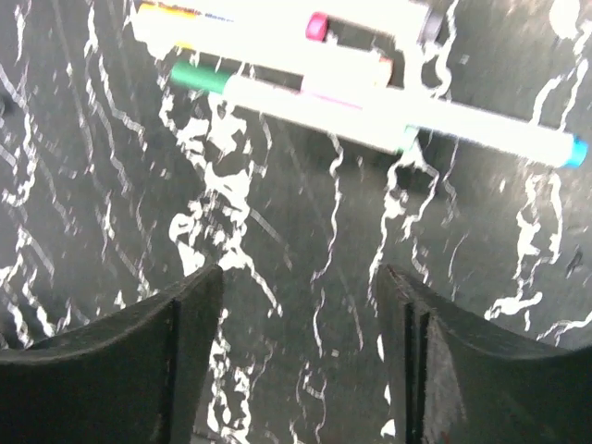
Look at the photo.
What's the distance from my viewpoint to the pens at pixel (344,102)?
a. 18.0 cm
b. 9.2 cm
a

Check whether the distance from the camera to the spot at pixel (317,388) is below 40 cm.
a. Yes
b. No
a

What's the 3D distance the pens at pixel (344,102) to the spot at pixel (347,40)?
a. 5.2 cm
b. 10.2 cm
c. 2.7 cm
c

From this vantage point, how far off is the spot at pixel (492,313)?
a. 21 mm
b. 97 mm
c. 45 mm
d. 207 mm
d

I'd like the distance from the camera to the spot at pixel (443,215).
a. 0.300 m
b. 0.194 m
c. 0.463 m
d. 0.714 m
b

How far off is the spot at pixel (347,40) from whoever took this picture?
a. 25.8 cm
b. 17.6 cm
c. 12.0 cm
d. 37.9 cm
b

